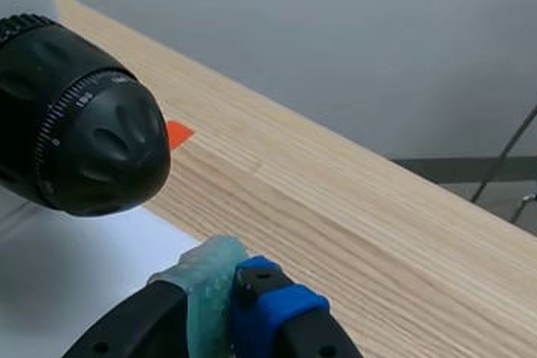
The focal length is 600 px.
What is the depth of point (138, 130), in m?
0.174
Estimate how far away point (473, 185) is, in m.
1.430
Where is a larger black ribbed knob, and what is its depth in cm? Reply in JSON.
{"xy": [46, 111], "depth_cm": 16.7}
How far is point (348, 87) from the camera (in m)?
1.192
